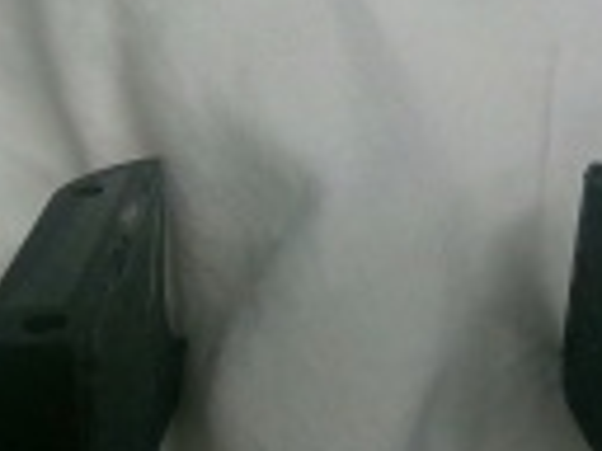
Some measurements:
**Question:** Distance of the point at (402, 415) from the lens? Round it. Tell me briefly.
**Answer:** Estimated at 10 centimeters.

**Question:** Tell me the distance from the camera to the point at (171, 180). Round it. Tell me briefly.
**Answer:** I'd say 10 centimeters.

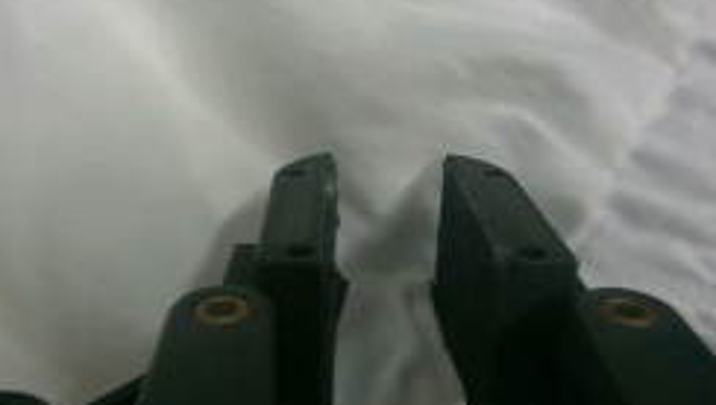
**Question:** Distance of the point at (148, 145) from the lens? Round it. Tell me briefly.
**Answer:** Estimated at 12 centimeters.

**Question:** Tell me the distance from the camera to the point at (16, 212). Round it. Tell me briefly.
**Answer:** I'd say 11 centimeters.

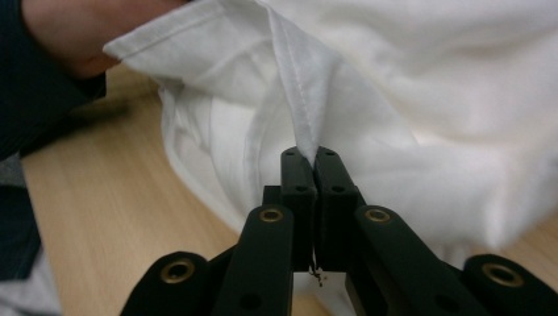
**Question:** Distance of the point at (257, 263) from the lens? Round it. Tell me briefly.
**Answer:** Estimated at 6 centimeters.

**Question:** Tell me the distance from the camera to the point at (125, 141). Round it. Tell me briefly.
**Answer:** I'd say 24 centimeters.

